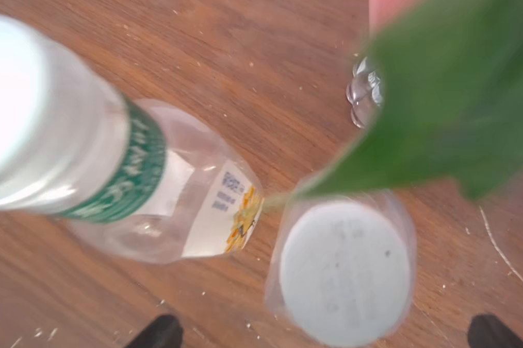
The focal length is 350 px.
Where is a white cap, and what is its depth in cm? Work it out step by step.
Position in the image: (347, 272)
Opposite edges: (280, 290), (410, 256)
Size in the image = √((410 - 280)² + (290 - 256)²) = 134 px
True size ≈ 4.2 cm
Distance = focal length × true size / size in the image = 350 × 4.2 / 134 = 11.0 cm
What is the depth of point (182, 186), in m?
0.13
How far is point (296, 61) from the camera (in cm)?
31.5
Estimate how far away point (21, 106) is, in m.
0.07
